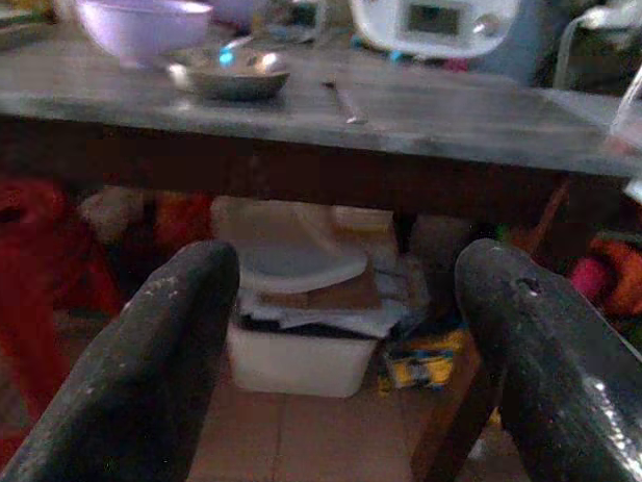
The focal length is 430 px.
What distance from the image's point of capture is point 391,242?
94.0 centimetres

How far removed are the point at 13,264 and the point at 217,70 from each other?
383 millimetres

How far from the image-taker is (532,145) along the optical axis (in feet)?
1.27

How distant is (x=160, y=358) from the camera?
0.201ft

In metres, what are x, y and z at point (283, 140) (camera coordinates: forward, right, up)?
(0.368, -0.033, 0.088)

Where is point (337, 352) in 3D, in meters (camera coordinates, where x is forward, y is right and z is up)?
(0.837, 0.033, -0.219)

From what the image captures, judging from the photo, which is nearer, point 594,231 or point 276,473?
point 594,231

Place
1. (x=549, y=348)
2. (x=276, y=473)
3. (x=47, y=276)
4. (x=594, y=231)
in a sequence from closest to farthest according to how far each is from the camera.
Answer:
(x=549, y=348) → (x=594, y=231) → (x=47, y=276) → (x=276, y=473)

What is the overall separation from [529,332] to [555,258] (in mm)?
456

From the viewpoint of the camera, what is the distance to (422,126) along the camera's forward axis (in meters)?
0.40

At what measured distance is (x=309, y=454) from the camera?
0.83m

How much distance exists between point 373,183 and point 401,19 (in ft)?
1.34

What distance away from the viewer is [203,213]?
93.8cm

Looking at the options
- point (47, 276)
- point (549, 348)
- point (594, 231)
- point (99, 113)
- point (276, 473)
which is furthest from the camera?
point (276, 473)

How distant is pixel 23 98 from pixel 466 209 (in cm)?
41.6

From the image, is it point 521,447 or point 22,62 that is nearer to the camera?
point 521,447

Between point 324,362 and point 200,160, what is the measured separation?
57.7 cm

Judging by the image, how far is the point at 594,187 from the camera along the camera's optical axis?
1.332 feet

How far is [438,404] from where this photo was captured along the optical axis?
70.0 centimetres

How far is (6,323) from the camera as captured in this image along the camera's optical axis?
1.859ft

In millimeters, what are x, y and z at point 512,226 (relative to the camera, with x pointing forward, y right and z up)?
(450, 204, 16)

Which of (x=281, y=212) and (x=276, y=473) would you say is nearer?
(x=276, y=473)

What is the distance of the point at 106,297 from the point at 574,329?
88.9 centimetres
